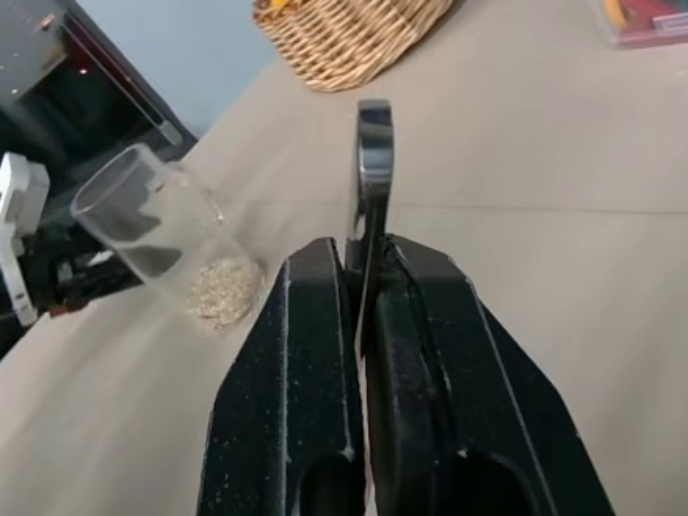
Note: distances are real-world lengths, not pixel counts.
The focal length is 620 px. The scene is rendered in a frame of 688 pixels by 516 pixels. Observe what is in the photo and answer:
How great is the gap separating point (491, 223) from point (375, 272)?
26.9cm

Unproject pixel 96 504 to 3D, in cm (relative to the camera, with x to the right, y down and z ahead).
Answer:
(-14.7, 14.6, 36.9)

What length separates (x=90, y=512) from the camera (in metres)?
0.369

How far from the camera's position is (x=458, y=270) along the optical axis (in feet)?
0.262

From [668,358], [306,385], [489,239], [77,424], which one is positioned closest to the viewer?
[306,385]

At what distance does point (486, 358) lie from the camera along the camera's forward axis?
0.223 feet

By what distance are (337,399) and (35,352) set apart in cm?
62.0

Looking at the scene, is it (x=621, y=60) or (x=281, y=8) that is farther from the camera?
(x=281, y=8)

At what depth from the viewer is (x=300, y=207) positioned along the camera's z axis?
0.471m

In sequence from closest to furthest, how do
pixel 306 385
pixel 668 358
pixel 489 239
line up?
pixel 306 385, pixel 668 358, pixel 489 239

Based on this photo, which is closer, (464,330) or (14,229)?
(464,330)

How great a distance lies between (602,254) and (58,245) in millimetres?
339

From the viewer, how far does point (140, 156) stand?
373 millimetres

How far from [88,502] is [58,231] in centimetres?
17.7

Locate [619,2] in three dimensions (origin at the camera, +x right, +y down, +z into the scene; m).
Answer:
(0.152, -0.141, 0.345)

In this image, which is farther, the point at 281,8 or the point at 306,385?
the point at 281,8

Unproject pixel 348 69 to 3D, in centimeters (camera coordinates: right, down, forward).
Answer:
(0.4, -16.5, 53.8)

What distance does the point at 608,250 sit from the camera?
279 mm

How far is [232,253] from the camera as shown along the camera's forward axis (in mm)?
415

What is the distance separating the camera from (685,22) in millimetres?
329

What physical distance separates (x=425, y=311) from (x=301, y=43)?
510 millimetres

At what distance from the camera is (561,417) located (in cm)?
6.5

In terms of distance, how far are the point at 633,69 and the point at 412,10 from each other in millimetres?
208
